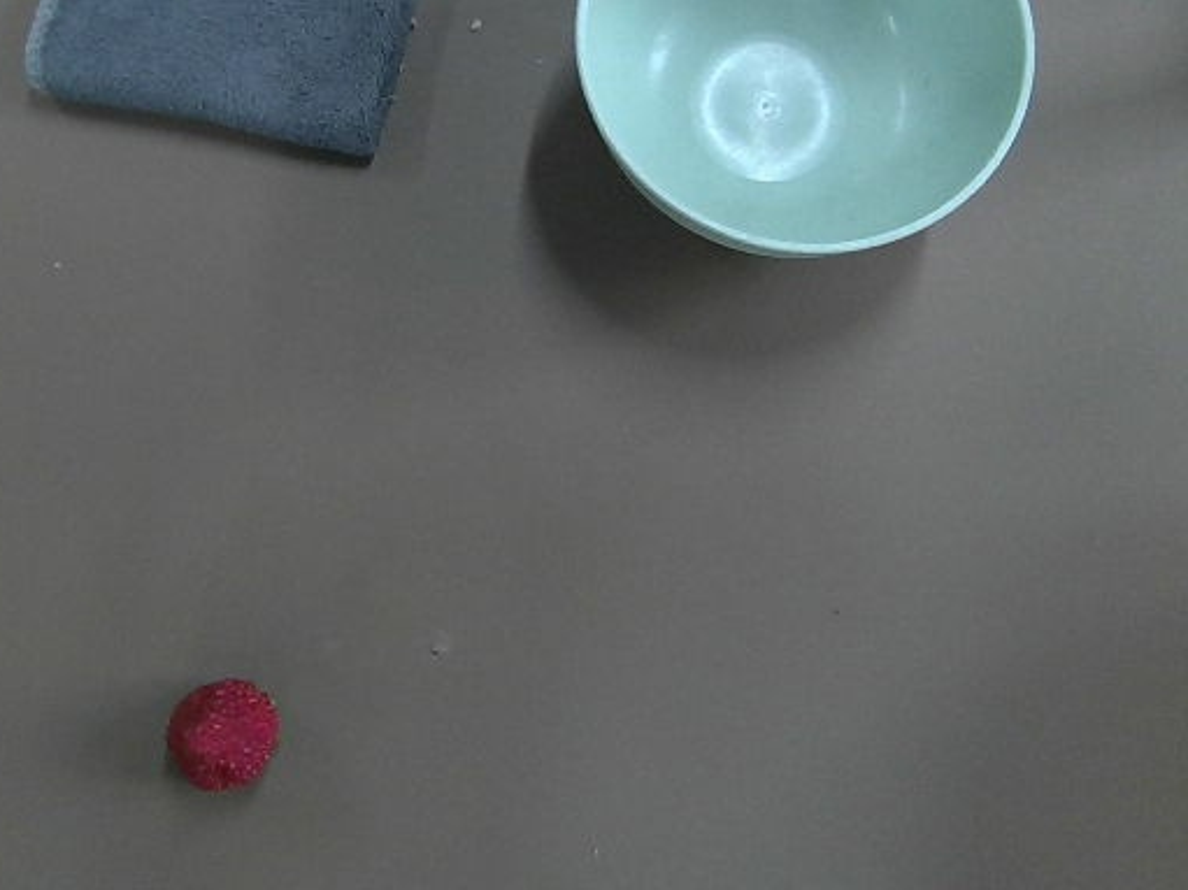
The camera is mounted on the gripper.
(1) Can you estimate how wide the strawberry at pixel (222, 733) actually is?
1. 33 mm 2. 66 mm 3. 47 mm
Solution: 1. 33 mm
